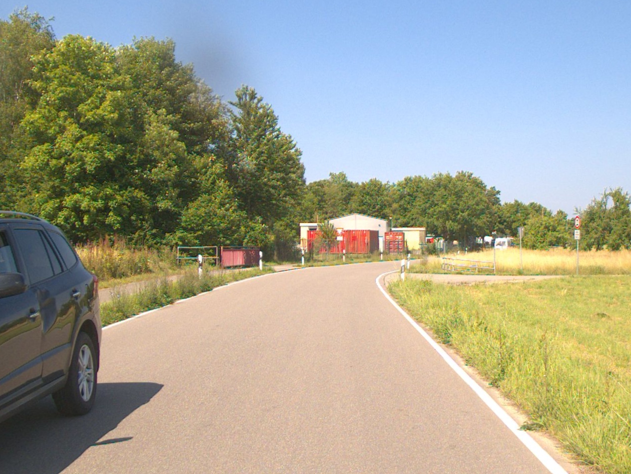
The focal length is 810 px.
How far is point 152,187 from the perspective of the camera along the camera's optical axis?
49391mm

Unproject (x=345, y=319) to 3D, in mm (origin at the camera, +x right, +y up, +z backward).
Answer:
(607, -1623, -16593)

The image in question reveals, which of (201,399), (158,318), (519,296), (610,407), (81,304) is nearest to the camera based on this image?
(610,407)

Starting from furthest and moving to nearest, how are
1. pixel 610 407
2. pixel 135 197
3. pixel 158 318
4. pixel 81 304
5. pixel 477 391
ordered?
pixel 135 197
pixel 158 318
pixel 477 391
pixel 81 304
pixel 610 407

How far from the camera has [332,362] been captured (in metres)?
10.5

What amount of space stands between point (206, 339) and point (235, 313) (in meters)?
4.85

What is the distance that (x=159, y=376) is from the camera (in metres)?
9.48

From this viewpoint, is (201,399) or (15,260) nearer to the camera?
(15,260)

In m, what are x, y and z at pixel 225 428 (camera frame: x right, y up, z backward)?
(-0.74, -1.51, -6.74)

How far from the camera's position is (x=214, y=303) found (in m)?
21.1

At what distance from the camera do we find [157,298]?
66.5ft

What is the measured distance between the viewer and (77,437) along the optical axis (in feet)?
21.7

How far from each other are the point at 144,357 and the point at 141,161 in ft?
121

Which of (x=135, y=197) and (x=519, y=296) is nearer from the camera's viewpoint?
(x=519, y=296)

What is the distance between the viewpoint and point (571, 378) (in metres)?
7.71

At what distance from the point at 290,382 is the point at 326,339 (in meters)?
3.98

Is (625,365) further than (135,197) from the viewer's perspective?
No

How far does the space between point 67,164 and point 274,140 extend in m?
19.9

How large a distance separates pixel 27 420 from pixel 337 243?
7192 cm

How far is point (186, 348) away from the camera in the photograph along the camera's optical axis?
12066 millimetres

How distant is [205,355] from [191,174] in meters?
38.3

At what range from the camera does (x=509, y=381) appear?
8.48 meters

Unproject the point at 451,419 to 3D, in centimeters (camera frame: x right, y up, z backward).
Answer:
(119, -153, -702)
